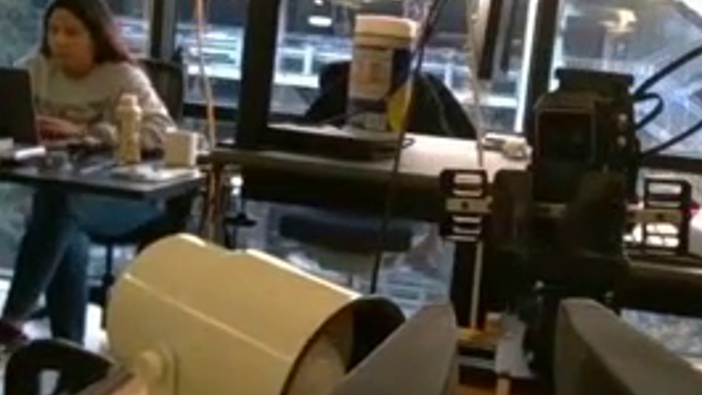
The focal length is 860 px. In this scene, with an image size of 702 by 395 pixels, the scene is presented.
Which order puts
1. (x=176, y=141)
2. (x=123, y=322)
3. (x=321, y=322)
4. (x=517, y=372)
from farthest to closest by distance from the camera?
1. (x=176, y=141)
2. (x=517, y=372)
3. (x=123, y=322)
4. (x=321, y=322)

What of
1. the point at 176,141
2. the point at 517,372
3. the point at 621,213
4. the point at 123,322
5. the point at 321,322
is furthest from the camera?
the point at 176,141

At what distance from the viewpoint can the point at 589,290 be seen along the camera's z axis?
715 mm

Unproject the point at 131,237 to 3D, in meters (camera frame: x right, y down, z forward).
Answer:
(-0.719, 0.131, 2.878)

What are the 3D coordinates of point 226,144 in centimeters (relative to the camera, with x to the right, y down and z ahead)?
(-17.6, -7.6, 124.1)

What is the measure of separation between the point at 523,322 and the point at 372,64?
0.79 m

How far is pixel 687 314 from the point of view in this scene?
976 millimetres

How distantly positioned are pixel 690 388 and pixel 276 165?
1.10 m

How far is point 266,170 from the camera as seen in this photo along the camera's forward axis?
1.18m

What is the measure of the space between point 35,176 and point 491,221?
1654 mm

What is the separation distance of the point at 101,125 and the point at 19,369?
1825mm

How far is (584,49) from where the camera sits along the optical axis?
127.37 inches

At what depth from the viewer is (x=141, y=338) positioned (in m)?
0.49

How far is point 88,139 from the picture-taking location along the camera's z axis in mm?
2357

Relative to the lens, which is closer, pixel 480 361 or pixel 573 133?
pixel 573 133

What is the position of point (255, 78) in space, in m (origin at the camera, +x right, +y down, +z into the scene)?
(-0.132, -0.167, 1.216)

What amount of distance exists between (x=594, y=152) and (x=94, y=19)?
2.46 m

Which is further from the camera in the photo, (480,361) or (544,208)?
(480,361)

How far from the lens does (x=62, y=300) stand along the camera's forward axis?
9.569ft

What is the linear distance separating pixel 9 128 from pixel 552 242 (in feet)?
6.55

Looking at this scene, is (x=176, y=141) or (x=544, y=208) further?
(x=176, y=141)

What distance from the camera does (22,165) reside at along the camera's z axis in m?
2.13

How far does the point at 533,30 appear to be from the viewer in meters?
3.24
